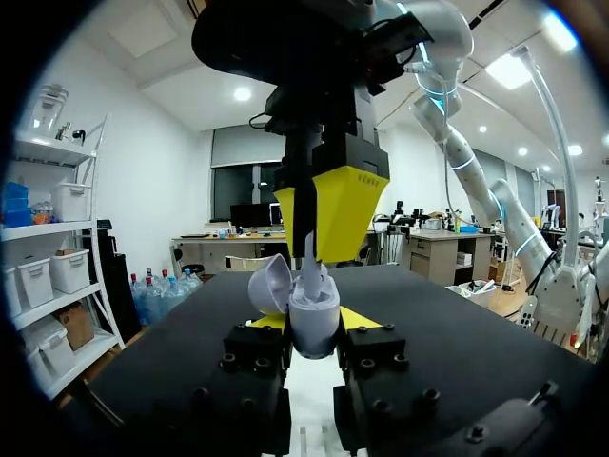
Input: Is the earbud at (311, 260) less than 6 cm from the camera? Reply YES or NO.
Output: NO
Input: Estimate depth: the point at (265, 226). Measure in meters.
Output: 2.698 m
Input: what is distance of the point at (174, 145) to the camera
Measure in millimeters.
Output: 2105 mm
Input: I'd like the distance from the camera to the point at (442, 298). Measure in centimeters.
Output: 38.5 cm
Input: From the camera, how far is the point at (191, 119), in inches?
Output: 87.5 in
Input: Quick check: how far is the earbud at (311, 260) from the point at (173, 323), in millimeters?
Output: 380 mm
